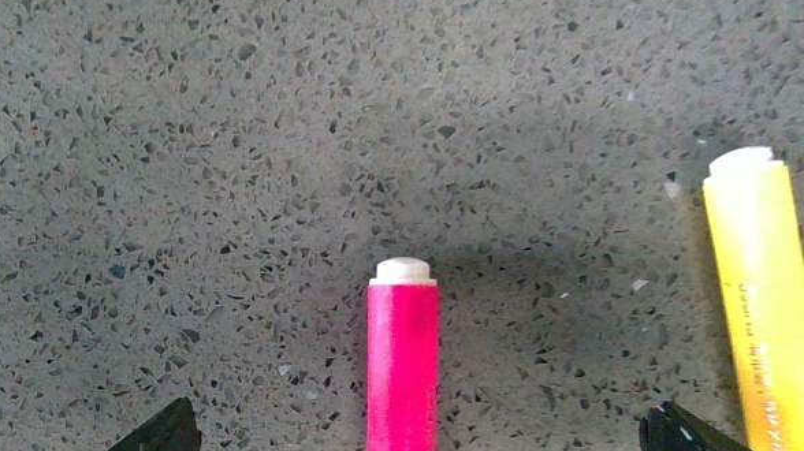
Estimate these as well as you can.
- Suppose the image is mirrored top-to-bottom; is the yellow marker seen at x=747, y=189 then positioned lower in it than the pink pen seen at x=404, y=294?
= yes
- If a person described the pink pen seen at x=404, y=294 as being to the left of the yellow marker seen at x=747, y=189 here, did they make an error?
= no
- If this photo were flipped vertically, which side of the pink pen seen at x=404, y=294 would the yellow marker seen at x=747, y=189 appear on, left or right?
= right
